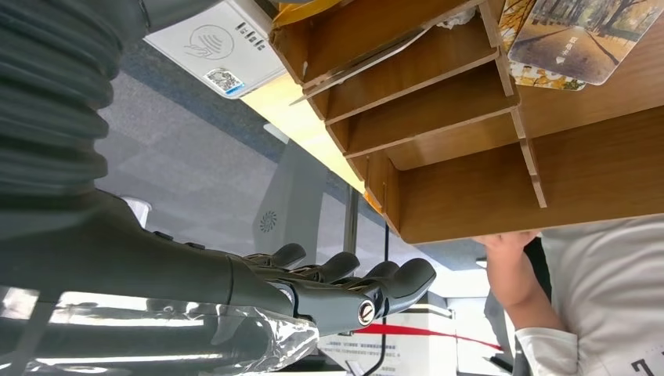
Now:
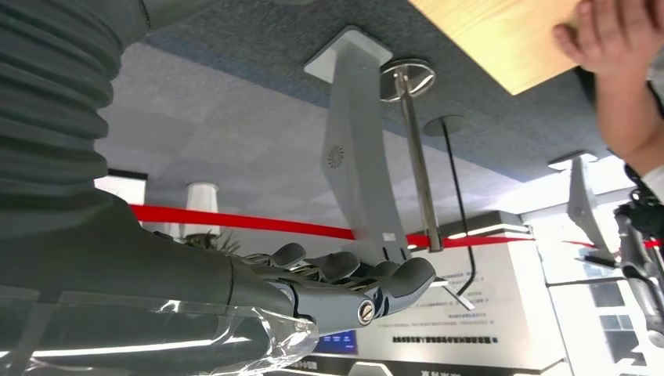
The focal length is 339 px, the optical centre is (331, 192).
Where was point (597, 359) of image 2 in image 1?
out of view
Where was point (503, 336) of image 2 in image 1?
out of view
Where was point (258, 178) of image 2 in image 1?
[197, 209]
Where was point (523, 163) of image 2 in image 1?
[453, 254]
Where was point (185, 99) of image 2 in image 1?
[138, 119]
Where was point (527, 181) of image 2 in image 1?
[456, 270]
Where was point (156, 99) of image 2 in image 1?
[106, 112]
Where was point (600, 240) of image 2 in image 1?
[506, 343]
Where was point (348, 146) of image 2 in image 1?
[281, 214]
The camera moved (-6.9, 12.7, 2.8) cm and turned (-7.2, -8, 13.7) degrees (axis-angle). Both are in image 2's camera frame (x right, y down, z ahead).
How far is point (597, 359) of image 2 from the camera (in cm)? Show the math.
Same point in image 1: out of view, so can't triangulate
Depth by eye ≈ 473.8 cm
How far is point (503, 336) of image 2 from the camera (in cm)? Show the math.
Same point in image 1: out of view, so can't triangulate
Depth by eye ≈ 487.2 cm
